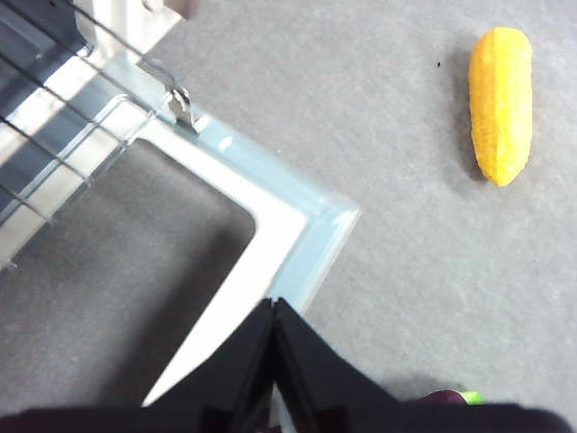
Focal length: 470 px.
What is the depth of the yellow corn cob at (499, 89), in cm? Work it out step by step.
Physical size ≈ 12.9 cm
Edge pixels: (498, 26), (502, 186)
Apparent size = √((502 − 498)² + (186 − 26)²) = 160 px
Depth = focal length × physical size ÷ apparent size = 470 × 12.9 ÷ 160 = 37.9 cm
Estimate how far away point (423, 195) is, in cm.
34.8
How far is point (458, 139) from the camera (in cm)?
37.4
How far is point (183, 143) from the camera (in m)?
0.268
